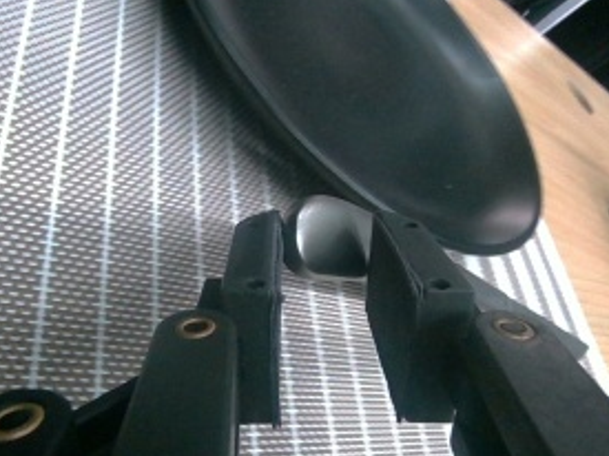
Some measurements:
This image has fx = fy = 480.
Q1. For this image, determine the depth of the spot at pixel (587, 193). Answer in meters.
A1. Somewhere near 0.398 metres.

Q2. For this image, determine the depth of the spot at pixel (96, 280). Answer in meters.
A2. Somewhere near 0.109 metres.

Q3. For this image, determine the depth of the spot at pixel (23, 169). Answer in meters.
A3. Somewhere near 0.110 metres.

Q4. For this image, determine the depth of the spot at pixel (1, 120). Answer in meters.
A4. Somewhere near 0.112 metres.

Q5. For this image, determine the depth of the spot at pixel (83, 116). Answer in meters.
A5. Somewhere near 0.128 metres.

